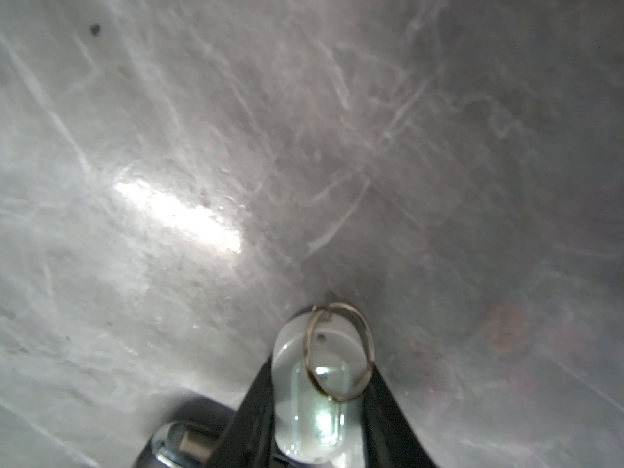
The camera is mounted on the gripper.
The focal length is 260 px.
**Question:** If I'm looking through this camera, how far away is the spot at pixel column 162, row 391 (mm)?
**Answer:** Its depth is about 96 mm.

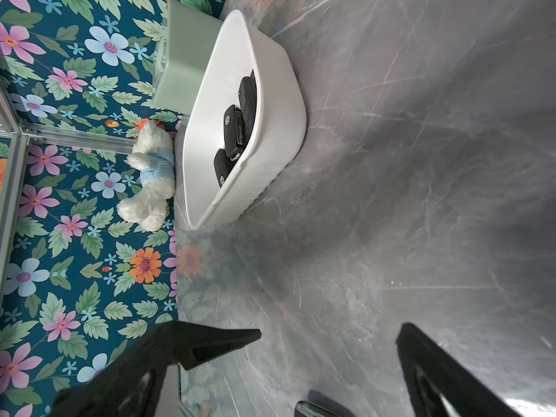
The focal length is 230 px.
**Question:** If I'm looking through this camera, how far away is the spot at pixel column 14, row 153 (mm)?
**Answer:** Its depth is about 634 mm.

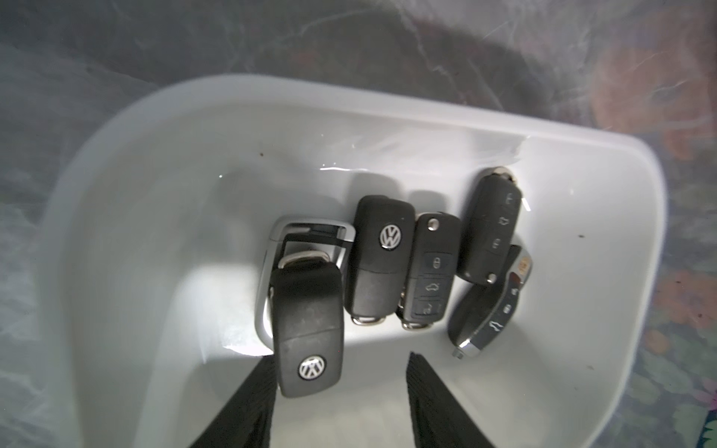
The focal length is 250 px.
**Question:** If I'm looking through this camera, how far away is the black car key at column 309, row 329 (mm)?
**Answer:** Its depth is about 110 mm.

